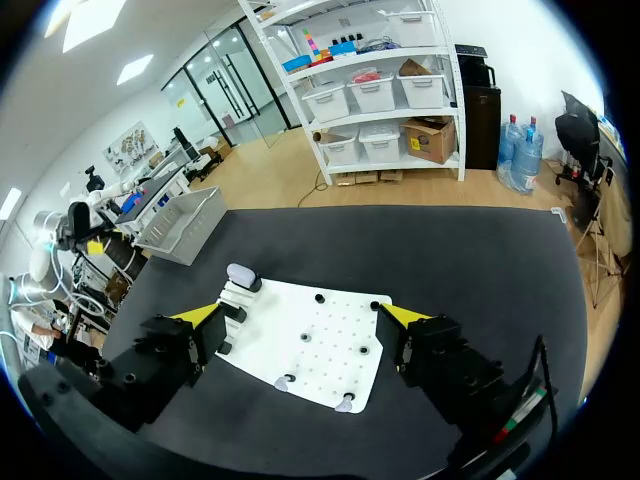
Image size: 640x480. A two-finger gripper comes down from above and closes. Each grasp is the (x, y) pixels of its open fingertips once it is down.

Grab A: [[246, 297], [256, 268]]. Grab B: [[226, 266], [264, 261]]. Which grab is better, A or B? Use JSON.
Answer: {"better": "A", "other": "misses"}

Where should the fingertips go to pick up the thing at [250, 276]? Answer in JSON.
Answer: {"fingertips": [[239, 293], [253, 269]]}

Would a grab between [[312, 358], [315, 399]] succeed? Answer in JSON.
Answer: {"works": false, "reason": "misses"}

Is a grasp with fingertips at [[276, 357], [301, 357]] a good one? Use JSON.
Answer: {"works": false, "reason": "misses"}

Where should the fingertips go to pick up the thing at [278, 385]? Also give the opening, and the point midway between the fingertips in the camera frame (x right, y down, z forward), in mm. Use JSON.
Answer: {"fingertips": [[287, 363], [287, 402]], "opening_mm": 55, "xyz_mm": [-25, 188, 216]}

